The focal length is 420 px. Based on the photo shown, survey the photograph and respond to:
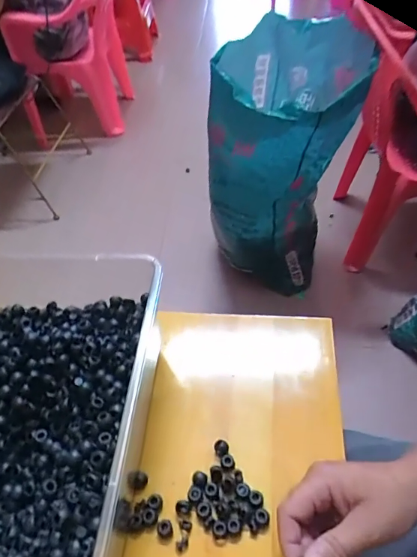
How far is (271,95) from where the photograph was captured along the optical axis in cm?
99.0

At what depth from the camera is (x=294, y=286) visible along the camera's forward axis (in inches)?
46.40

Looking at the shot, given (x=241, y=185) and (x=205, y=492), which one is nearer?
(x=205, y=492)

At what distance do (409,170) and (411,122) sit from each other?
181 mm

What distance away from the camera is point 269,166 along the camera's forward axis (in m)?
0.886

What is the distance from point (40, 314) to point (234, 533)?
1.030 feet

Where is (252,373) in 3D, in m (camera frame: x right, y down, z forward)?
(0.060, 0.129, 0.577)

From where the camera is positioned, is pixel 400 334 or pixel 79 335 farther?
pixel 400 334

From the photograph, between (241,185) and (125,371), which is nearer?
(125,371)

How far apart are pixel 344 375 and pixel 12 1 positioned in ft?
5.238

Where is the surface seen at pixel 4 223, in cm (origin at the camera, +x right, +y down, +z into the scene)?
(-74.2, -20.1, 154.9)

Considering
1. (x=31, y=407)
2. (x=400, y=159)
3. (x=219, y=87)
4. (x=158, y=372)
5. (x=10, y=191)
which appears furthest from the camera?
(x=10, y=191)

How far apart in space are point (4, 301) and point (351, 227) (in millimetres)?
1721

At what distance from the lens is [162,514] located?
0.416 meters

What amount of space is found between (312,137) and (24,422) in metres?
0.668

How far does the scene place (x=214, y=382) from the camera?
57.4 cm

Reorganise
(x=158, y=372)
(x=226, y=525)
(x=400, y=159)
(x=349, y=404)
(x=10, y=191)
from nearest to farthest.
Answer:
1. (x=226, y=525)
2. (x=158, y=372)
3. (x=400, y=159)
4. (x=349, y=404)
5. (x=10, y=191)

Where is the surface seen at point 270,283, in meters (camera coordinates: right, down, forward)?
(0.174, 0.014, 1.192)

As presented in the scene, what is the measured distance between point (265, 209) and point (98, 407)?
26.55 inches

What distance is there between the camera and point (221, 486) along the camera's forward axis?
0.426 meters

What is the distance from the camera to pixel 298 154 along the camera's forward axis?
32.87 inches

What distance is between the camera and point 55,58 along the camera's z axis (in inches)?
61.47

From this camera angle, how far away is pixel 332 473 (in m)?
0.357
